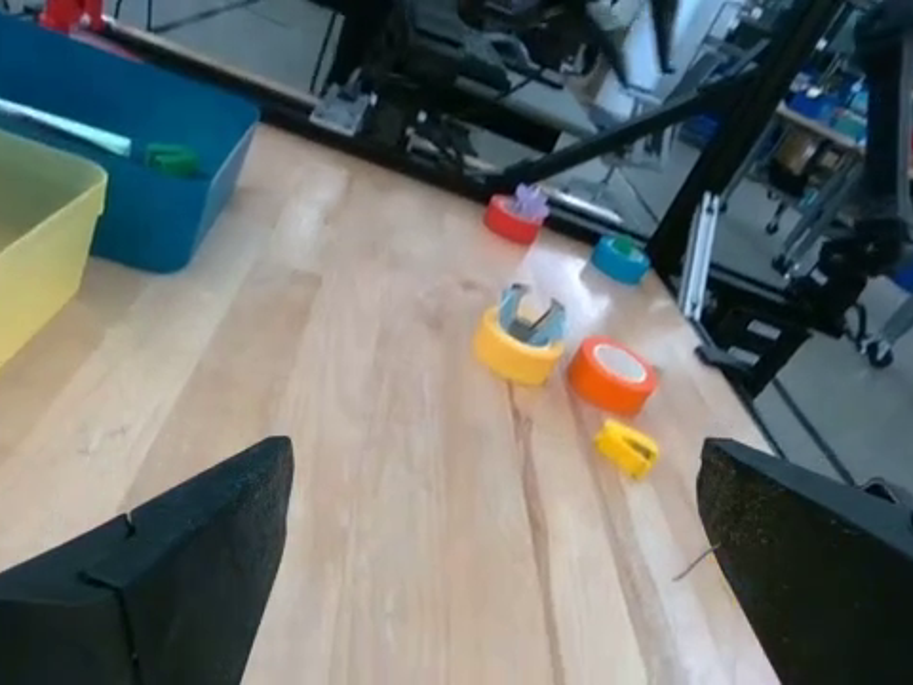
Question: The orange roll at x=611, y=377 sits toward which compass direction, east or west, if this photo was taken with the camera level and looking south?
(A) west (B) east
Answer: A

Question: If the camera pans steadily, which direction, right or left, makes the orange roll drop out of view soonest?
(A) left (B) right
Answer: A

